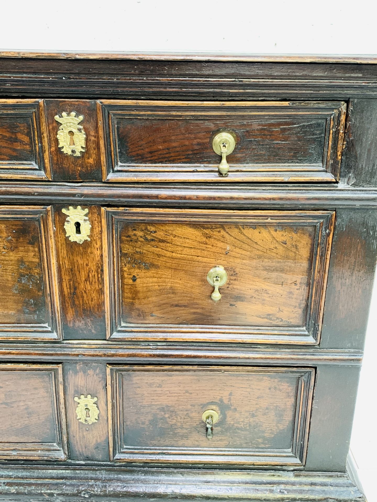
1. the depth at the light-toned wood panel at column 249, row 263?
Roughly 114.0 cm from the viewpoint.
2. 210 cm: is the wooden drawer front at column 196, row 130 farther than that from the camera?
Nope.
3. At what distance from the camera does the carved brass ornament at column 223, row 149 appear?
Looks like 107.9 cm.
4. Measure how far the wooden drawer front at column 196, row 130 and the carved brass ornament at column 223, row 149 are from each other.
It's about 5.4 cm.
